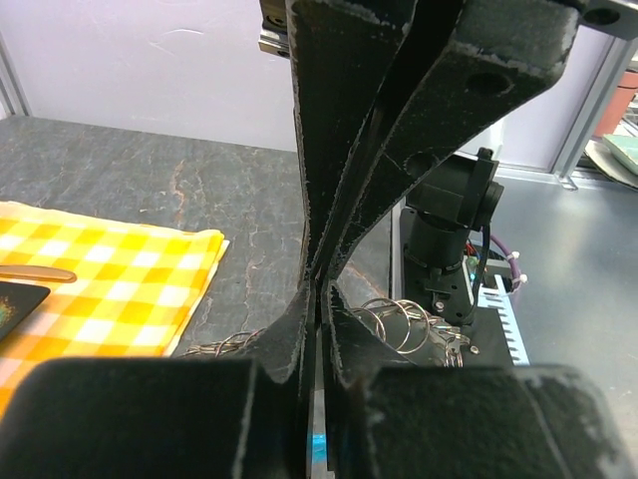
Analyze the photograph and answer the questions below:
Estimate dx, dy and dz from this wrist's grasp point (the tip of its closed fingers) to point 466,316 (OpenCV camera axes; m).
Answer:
(0.143, 0.058, 0.240)

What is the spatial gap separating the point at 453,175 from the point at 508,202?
0.285 m

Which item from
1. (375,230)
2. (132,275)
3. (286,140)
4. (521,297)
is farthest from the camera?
(286,140)

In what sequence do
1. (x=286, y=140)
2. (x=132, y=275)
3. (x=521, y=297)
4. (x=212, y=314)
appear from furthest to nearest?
1. (x=286, y=140)
2. (x=521, y=297)
3. (x=132, y=275)
4. (x=212, y=314)

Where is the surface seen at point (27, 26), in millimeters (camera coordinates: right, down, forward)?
(-508, -365, 663)

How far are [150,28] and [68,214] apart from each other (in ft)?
1.166

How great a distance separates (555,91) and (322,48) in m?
0.687

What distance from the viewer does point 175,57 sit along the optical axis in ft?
2.156

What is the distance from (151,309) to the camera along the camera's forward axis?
37.0cm

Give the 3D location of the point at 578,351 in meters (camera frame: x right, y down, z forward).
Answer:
(0.248, 0.109, 0.378)

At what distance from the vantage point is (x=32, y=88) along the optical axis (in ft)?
2.381

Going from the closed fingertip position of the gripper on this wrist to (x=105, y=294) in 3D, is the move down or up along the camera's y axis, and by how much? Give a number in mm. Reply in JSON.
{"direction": "down", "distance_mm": 35}

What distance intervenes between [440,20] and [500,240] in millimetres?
486

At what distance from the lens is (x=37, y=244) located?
1.419 feet

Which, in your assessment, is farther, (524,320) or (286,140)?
(286,140)

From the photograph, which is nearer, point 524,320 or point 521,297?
point 524,320

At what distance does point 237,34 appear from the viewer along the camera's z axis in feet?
2.045

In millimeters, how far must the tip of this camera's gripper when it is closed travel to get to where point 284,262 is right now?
303

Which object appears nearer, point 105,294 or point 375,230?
point 105,294

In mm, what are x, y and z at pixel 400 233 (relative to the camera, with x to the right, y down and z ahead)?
(96, -10, 501)

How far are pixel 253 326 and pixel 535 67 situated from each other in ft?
1.126

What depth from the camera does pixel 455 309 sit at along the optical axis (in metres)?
0.397

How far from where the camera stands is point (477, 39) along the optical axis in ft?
0.214

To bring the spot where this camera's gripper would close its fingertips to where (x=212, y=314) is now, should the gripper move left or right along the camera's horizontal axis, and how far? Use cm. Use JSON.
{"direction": "left", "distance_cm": 10.7}

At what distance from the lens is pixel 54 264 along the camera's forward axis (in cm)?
41.0

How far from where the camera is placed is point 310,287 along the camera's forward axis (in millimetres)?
139

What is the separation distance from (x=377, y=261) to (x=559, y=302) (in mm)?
206
